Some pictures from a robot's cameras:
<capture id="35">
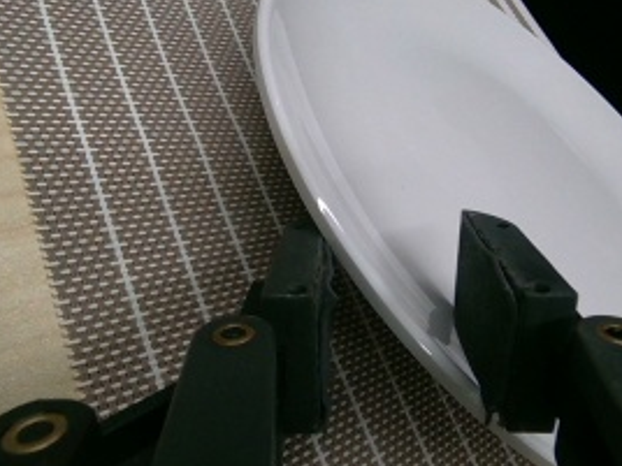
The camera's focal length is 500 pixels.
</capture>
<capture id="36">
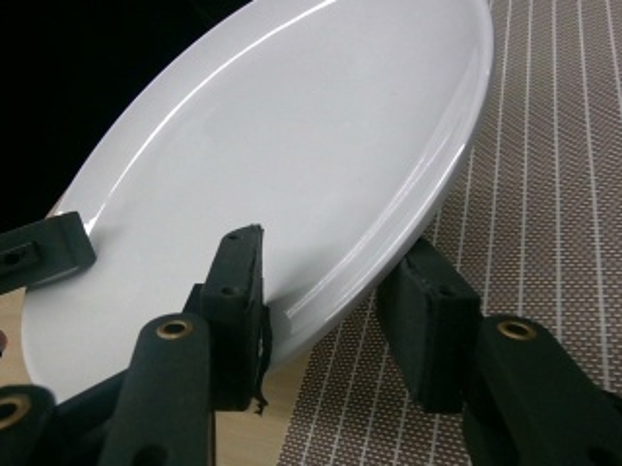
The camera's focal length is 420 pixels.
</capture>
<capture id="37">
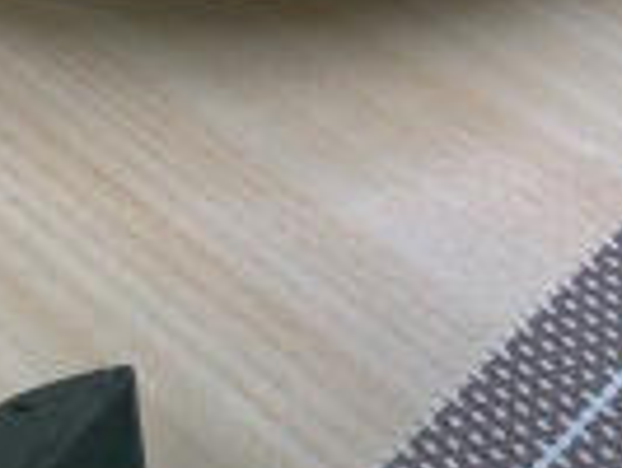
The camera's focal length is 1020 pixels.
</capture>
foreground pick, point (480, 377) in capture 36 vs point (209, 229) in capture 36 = Point (480, 377) in capture 36
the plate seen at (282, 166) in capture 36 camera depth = 16.3 centimetres
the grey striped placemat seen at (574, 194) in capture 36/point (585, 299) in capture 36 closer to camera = Point (585, 299) in capture 36
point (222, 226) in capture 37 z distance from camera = 12.5 centimetres
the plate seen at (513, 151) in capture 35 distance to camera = 19.0 centimetres
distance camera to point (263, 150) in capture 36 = 17.5 centimetres
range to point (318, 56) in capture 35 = 14.3 centimetres
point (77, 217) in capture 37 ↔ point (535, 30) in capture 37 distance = 6.3 centimetres
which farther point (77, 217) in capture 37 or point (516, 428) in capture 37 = Point (77, 217) in capture 37
